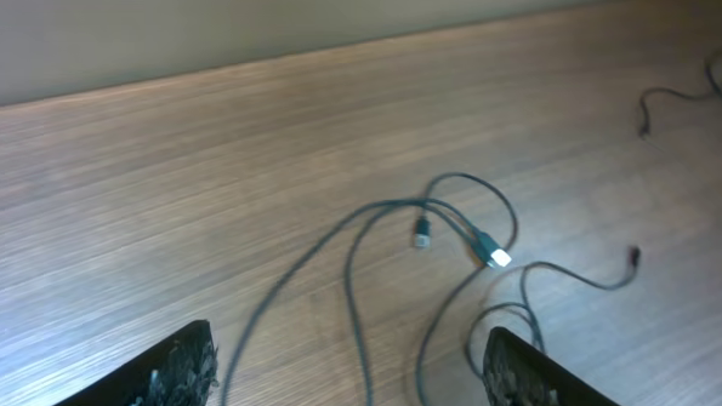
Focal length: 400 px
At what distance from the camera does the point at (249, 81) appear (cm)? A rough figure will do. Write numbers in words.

forty-six centimetres

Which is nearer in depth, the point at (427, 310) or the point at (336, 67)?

the point at (427, 310)

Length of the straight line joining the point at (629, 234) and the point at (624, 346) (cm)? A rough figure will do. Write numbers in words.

fourteen centimetres

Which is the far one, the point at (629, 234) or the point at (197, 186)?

the point at (629, 234)

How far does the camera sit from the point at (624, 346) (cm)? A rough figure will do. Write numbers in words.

forty-four centimetres

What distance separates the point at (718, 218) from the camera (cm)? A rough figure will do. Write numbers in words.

fifty-four centimetres

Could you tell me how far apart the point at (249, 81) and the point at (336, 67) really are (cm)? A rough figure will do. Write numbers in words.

eleven centimetres

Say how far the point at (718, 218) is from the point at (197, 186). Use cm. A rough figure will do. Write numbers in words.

sixty-eight centimetres

